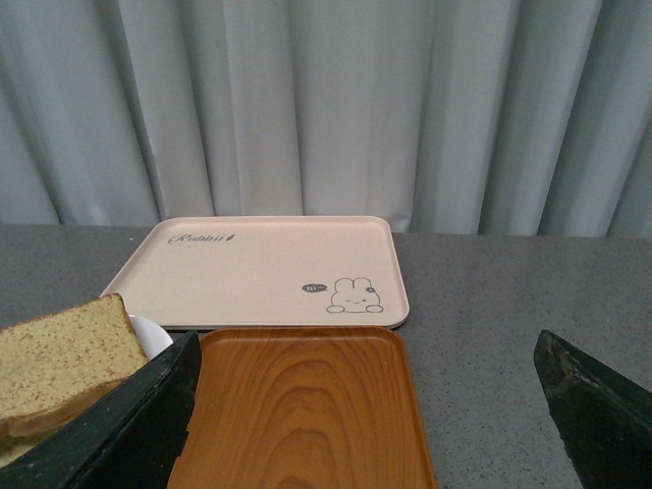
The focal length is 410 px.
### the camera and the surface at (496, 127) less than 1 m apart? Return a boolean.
True

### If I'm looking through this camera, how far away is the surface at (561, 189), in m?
I'd say 0.647 m.

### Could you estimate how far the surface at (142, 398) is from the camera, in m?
Close to 0.074 m.

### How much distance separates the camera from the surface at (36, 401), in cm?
The depth is 31.0 cm.

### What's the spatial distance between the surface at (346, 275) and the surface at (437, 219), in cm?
Roughly 21.6 cm.

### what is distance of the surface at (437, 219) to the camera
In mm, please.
Estimated at 671 mm.

